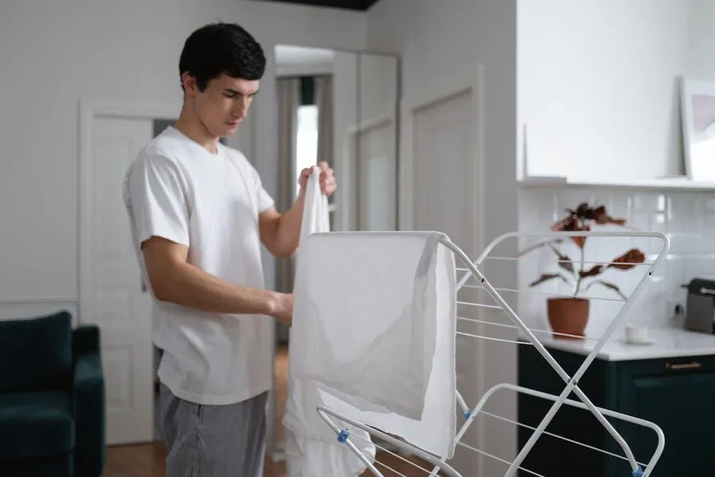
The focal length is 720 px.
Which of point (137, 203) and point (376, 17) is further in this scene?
point (376, 17)

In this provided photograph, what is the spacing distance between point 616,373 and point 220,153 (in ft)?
5.65

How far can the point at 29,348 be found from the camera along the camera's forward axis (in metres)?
3.95

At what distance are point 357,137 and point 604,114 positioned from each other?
4.94 ft

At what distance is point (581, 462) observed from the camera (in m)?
2.78

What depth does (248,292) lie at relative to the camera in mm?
1610

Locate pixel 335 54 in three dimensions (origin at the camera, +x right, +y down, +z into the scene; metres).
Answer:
(-0.13, -1.08, 4.21)

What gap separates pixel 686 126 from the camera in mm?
3451

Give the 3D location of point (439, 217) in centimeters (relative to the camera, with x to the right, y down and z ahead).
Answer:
(46, -12, 400)

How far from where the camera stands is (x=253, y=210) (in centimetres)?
182

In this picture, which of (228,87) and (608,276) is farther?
(608,276)

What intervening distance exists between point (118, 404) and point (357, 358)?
3.54 m

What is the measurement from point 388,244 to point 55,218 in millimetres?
3554

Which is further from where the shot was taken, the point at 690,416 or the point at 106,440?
the point at 106,440

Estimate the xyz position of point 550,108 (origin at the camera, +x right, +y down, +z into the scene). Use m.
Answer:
(0.87, -0.59, 3.23)

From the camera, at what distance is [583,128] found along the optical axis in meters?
3.30

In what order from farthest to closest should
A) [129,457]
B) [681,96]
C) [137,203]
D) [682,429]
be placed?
[129,457]
[681,96]
[682,429]
[137,203]

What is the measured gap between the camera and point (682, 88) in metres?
3.49

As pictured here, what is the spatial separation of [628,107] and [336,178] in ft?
5.47

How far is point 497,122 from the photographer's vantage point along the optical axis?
3.33 metres

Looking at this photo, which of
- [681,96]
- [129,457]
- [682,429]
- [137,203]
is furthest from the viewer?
[129,457]

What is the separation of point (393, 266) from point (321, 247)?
24 centimetres

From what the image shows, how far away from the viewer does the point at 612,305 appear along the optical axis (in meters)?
3.28
